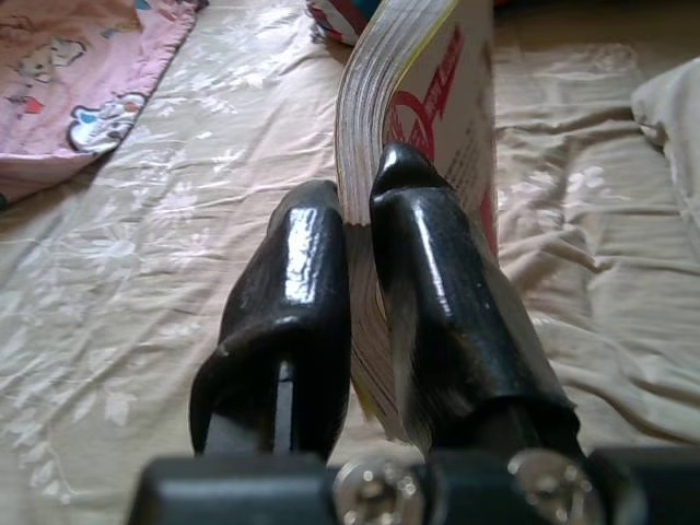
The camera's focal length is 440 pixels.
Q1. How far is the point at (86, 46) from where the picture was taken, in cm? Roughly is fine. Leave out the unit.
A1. 101

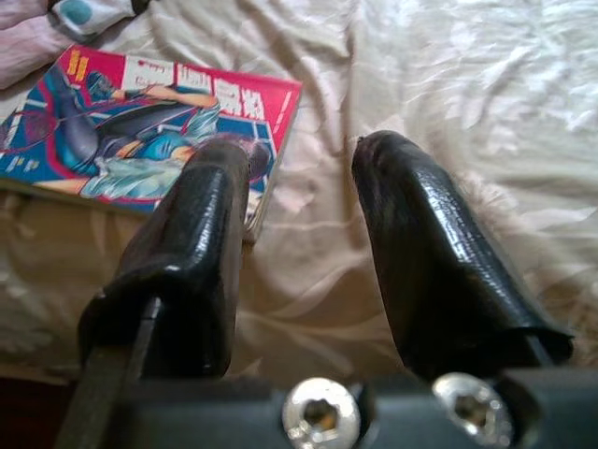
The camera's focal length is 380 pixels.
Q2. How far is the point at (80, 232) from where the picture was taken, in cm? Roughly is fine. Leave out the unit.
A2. 26

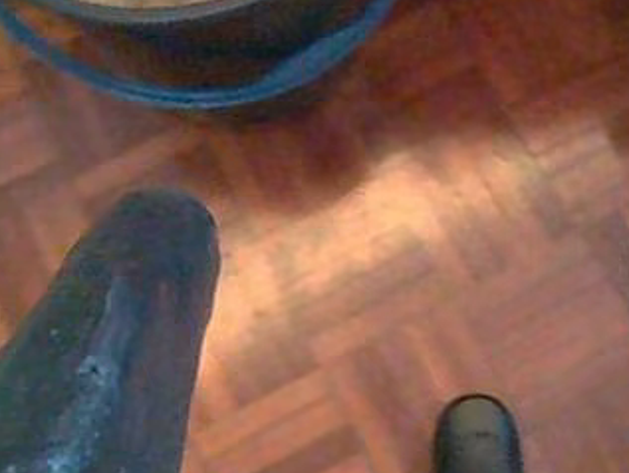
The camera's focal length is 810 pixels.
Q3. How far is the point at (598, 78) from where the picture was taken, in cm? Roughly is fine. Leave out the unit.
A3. 69

